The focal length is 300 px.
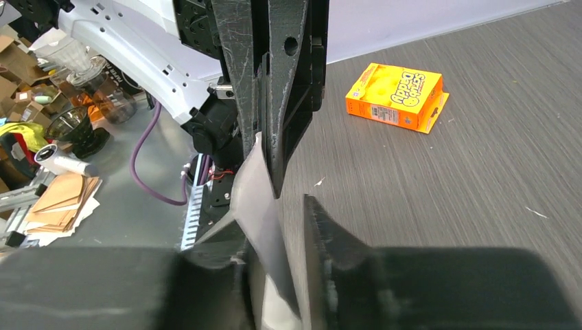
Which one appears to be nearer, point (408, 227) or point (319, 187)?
point (408, 227)

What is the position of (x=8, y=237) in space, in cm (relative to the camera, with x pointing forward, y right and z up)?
(57.8, -55.8, -14.0)

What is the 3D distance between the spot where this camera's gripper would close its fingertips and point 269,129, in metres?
0.038

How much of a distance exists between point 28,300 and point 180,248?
500mm

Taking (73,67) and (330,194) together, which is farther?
(73,67)

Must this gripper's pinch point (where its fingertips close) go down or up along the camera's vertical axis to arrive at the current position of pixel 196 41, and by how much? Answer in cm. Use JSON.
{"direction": "up", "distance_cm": 14.0}

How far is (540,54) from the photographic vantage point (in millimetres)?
527

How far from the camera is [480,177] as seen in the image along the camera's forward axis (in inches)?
16.68

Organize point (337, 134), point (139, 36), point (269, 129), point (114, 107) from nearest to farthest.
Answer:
1. point (269, 129)
2. point (139, 36)
3. point (337, 134)
4. point (114, 107)

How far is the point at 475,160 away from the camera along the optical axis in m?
0.441

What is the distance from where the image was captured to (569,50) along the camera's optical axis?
515mm

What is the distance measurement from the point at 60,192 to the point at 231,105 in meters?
0.450

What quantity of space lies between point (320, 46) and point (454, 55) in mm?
524

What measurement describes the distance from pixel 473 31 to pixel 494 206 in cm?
41.2

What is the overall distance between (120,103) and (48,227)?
33.8 centimetres

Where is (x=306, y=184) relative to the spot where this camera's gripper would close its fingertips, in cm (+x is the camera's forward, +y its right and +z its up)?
(35.1, 2.6, -1.4)

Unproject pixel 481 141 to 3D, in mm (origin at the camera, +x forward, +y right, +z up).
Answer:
(457, 293, 38)

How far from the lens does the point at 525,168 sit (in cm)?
41.3

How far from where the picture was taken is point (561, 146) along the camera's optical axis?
0.417 meters

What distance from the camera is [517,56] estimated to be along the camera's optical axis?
0.540 metres

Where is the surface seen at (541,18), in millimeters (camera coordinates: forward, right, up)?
(579, 490, 289)

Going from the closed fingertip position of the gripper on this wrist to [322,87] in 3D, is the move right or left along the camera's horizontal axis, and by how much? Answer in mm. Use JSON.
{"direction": "right", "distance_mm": 23}

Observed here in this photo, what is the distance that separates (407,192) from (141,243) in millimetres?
454

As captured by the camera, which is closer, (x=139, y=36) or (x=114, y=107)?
(x=139, y=36)

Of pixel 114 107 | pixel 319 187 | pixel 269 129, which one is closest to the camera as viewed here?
pixel 269 129

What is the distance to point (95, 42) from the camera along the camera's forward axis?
1.238 ft

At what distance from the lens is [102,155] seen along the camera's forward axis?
0.713 metres
